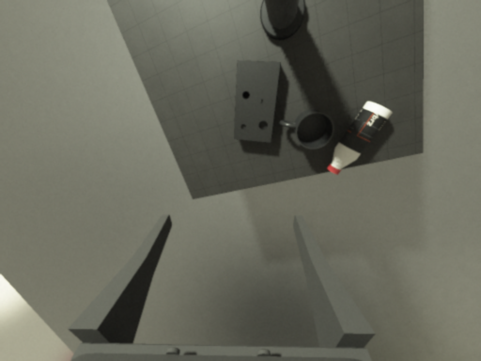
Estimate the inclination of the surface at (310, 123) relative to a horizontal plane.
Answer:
Roughly 0°
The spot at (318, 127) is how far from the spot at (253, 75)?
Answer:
Roughly 0.199 m
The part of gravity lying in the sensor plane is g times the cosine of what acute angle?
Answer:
Roughly 64°
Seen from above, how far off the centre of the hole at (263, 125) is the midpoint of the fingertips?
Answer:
Roughly 0.025 m
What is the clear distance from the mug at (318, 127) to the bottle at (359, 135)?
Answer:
Roughly 0.036 m
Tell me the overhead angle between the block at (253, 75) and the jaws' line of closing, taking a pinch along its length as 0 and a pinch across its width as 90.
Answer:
Roughly 86°
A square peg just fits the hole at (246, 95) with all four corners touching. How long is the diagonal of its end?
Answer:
Roughly 0.017 m
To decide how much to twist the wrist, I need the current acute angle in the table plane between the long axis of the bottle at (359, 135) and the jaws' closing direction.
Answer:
Roughly 65°
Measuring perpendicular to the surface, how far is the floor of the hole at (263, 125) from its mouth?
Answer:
Roughly 0.015 m
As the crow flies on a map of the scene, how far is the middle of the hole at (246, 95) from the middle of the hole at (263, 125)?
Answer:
Roughly 0.078 m
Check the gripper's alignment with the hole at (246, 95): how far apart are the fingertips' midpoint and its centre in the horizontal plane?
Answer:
Roughly 0.103 m
